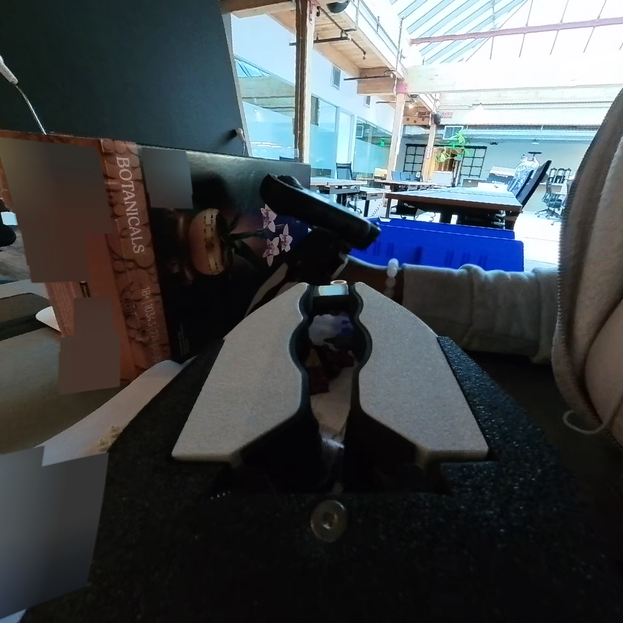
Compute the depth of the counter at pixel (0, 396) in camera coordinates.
25.9 centimeters
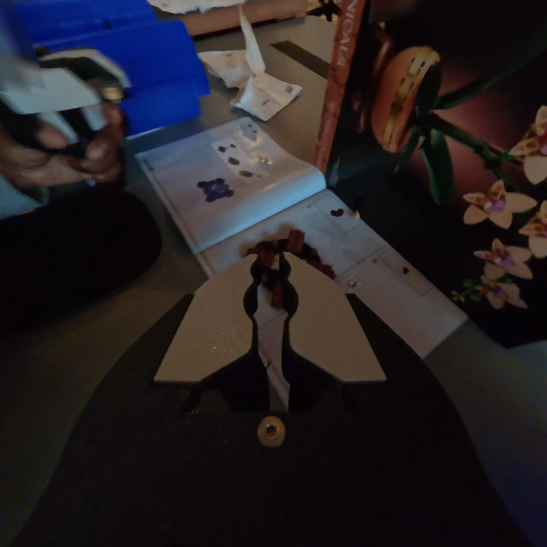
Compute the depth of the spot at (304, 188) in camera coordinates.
27.0 centimeters
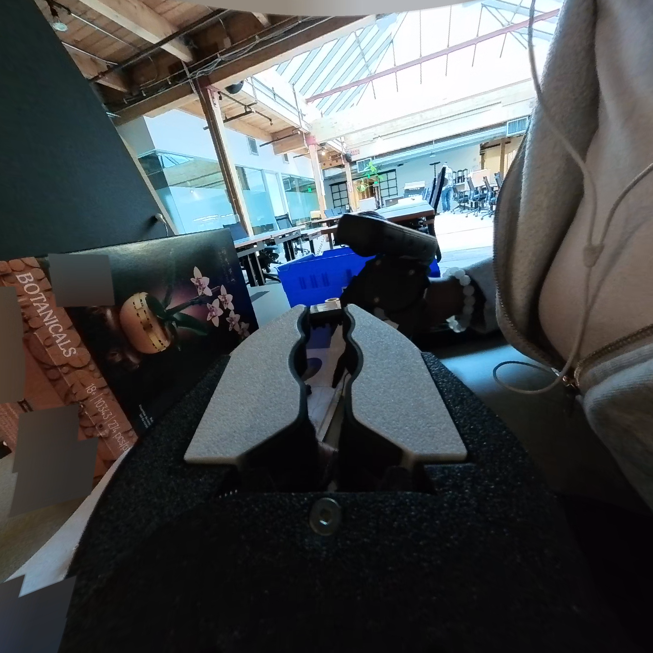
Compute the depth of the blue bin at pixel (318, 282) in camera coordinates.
51.2 centimeters
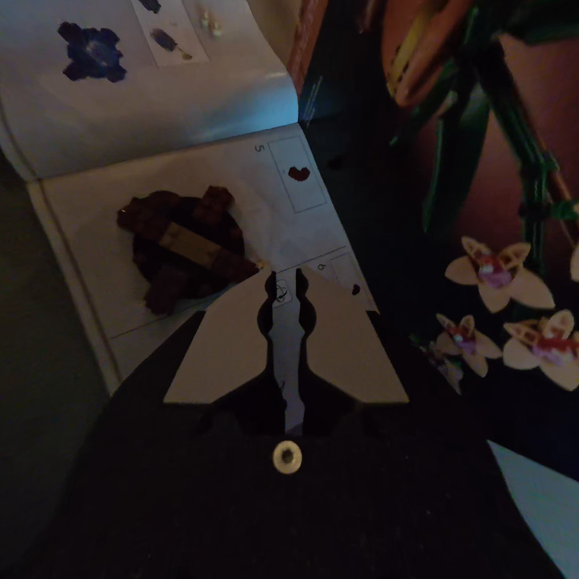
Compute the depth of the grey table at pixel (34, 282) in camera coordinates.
13.5 centimeters
